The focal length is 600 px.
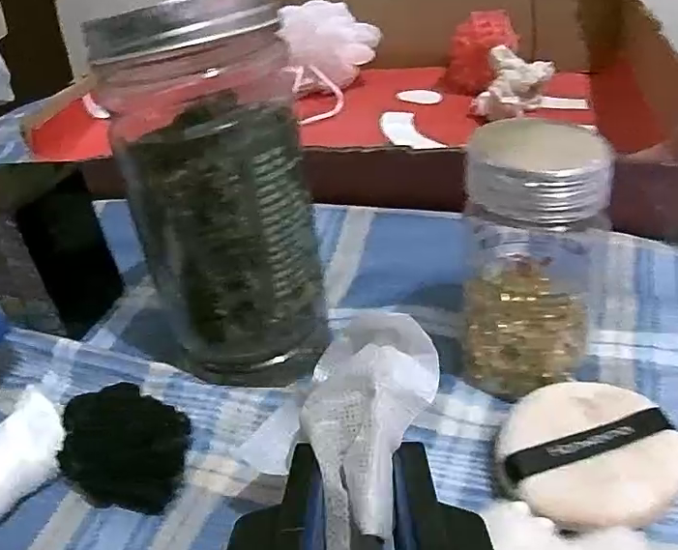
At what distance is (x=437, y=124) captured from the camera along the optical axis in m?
0.369

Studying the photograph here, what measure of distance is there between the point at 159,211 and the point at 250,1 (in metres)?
0.065

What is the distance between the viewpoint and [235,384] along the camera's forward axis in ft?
0.649

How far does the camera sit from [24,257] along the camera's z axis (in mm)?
211

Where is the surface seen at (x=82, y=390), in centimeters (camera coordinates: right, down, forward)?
(-9.5, 4.2, 20.4)

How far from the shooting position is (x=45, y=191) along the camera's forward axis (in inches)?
8.32

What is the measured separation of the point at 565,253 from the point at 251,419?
10.6 cm

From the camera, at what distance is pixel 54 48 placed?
1.562 m

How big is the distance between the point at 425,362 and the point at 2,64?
1.446 meters

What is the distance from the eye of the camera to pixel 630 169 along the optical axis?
22.1cm

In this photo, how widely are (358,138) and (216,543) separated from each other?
26.8cm

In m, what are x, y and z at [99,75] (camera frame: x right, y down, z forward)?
(-0.066, -0.055, 0.149)

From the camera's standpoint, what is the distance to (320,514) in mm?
99

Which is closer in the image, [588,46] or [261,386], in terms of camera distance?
[261,386]

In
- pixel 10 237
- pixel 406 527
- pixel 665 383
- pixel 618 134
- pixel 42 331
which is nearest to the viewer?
pixel 406 527

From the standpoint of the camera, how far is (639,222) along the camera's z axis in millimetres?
236

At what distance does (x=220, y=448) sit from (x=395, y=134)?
9.34 inches

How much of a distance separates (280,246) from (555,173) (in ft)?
0.268

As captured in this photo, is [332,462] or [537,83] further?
[537,83]

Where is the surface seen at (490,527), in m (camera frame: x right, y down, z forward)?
(0.035, 0.058, 0.126)

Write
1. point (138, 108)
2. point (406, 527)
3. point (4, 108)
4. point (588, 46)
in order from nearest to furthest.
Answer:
point (406, 527) < point (138, 108) < point (588, 46) < point (4, 108)

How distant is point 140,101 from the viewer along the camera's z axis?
0.485ft

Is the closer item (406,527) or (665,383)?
(406,527)
